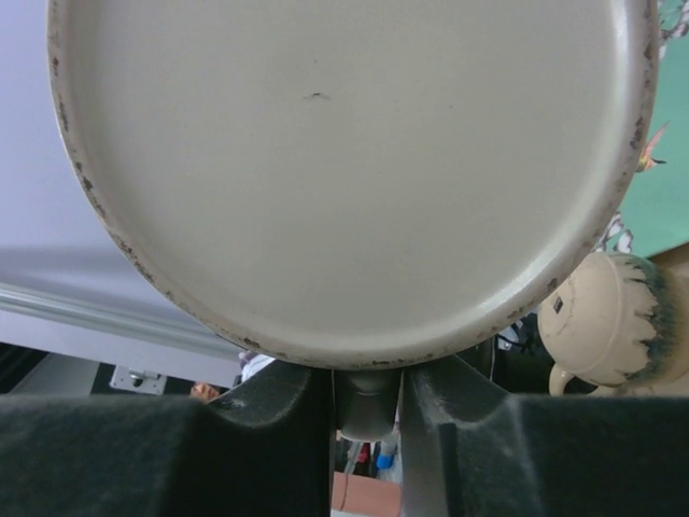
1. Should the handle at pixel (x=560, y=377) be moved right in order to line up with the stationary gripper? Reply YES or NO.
NO.
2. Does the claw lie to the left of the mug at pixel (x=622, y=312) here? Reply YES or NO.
YES.
